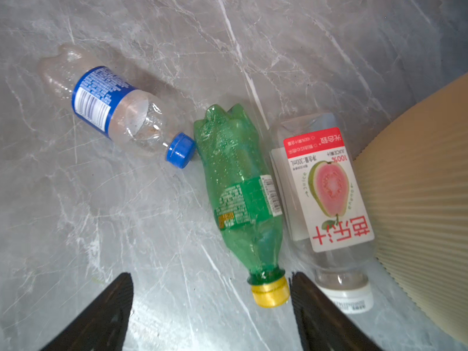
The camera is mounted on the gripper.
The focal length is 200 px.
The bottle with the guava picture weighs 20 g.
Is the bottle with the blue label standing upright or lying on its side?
The bottle with the blue label is lying on its side.
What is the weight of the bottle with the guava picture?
The bottle with the guava picture weighs 20 g.
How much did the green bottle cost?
I can't tell what the green bottle cost from the photo.
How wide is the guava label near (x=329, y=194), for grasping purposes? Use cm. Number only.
5.0
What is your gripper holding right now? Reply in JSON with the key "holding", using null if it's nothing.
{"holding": null}
